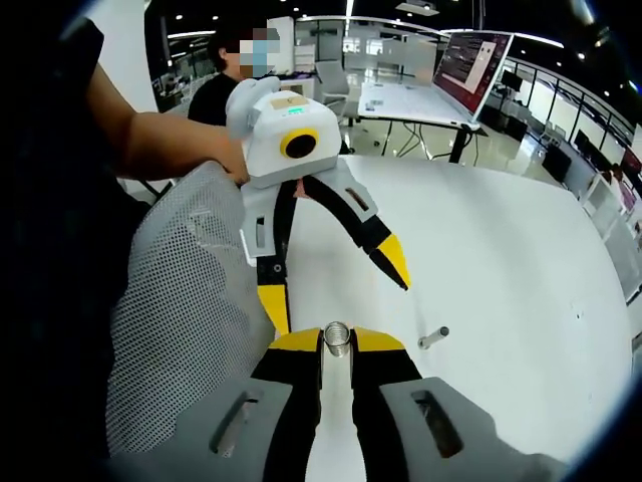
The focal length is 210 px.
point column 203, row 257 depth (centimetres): 19
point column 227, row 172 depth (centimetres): 23
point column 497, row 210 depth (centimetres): 37
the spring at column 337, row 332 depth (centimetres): 12
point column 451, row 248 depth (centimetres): 31
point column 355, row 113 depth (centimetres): 181
